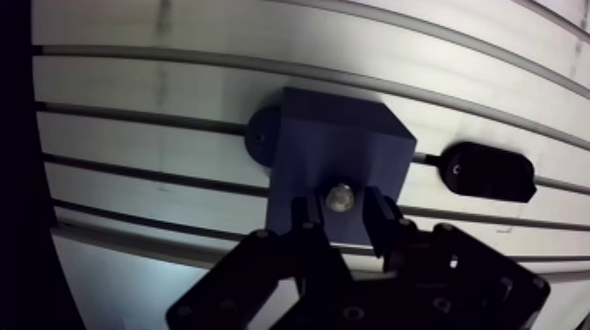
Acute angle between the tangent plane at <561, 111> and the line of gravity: 90 degrees
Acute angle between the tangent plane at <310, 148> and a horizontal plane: 2 degrees
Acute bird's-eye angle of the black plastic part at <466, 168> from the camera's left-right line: 0 degrees
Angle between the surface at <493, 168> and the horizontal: 63 degrees
